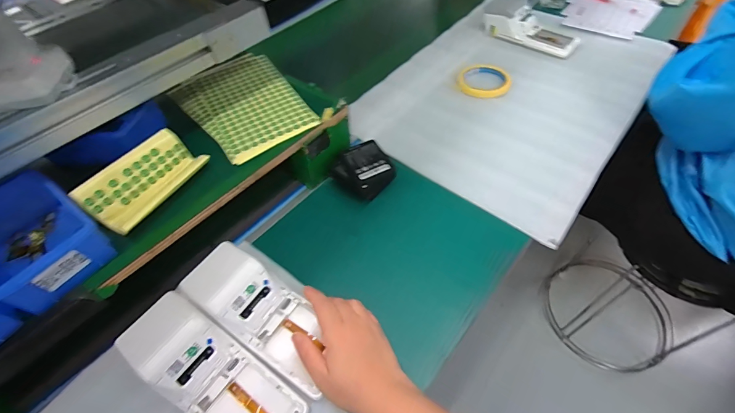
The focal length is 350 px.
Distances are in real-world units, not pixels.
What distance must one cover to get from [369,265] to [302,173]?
7.10 inches

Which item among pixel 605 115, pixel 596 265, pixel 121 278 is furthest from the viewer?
pixel 596 265

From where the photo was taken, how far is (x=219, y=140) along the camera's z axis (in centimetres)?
47.1

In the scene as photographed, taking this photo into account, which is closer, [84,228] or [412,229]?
[84,228]

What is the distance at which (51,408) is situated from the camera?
0.38 metres

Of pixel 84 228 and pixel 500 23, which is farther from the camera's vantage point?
pixel 500 23

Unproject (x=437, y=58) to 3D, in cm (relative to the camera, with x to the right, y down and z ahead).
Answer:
(14.4, -30.4, 72.0)

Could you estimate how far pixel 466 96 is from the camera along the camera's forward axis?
67.0cm

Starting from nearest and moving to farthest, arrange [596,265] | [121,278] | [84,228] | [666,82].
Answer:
[84,228], [121,278], [666,82], [596,265]

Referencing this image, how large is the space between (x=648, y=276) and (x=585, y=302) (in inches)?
13.53

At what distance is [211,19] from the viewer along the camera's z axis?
1.516 ft

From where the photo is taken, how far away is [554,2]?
0.85 meters

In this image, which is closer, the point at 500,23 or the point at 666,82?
the point at 666,82

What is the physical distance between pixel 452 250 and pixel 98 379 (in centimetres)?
47.1

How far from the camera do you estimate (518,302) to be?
1134 millimetres

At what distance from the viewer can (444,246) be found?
0.54m

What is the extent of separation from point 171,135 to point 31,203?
0.536ft

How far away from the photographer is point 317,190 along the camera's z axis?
544 mm

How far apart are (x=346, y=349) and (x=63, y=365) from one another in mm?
354

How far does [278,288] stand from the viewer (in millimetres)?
421

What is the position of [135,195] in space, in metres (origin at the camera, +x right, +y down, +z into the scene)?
(-0.273, -0.013, 0.412)

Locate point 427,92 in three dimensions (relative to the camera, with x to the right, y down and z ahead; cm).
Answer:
(11.6, -22.0, 67.4)

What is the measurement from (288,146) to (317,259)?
0.18m
